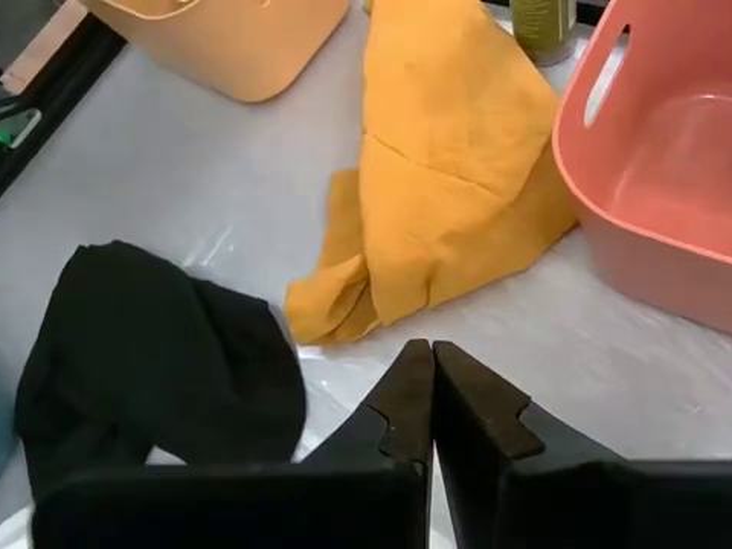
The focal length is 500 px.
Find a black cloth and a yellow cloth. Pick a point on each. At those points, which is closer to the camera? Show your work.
Black cloth: pixel (160, 368), depth ≈ 34.6 cm
Yellow cloth: pixel (449, 211), depth ≈ 30.0 cm
Depths: 30.0 < 34.6
Closer to the camera: yellow cloth
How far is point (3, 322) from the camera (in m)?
0.466
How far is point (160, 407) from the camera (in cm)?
33.8
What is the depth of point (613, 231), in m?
0.202
